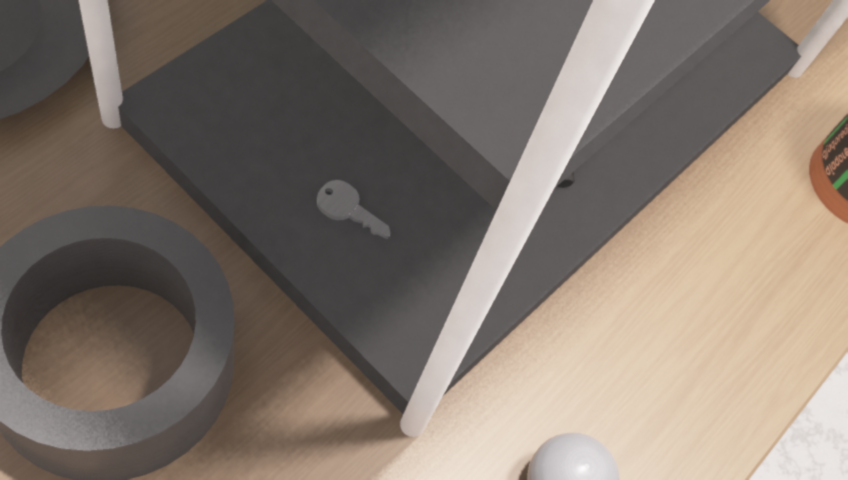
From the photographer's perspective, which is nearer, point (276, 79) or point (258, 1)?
point (276, 79)

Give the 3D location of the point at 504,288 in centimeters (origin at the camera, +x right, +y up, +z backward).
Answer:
(3.8, -2.3, -49.9)

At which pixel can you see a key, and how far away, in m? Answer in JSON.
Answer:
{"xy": [348, 207], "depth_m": 0.501}

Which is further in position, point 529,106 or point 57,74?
point 57,74

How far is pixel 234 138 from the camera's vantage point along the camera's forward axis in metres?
0.513

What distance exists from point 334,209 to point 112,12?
171 mm

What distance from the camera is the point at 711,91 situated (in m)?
0.575

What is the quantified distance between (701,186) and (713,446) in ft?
0.473

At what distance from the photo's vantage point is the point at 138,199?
1.668ft

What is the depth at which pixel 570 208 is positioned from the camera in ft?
1.724

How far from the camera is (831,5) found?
22.28 inches

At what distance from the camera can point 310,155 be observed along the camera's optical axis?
515 millimetres

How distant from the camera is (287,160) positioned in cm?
51.2

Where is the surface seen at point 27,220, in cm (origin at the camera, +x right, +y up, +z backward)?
(-18.6, 0.9, -49.4)

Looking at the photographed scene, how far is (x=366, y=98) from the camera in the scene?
53.6 centimetres

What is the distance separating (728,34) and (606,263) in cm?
19.8

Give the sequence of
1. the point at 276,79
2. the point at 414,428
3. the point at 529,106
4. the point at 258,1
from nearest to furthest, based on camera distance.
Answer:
the point at 529,106, the point at 414,428, the point at 276,79, the point at 258,1

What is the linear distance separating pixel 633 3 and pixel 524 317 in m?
0.302
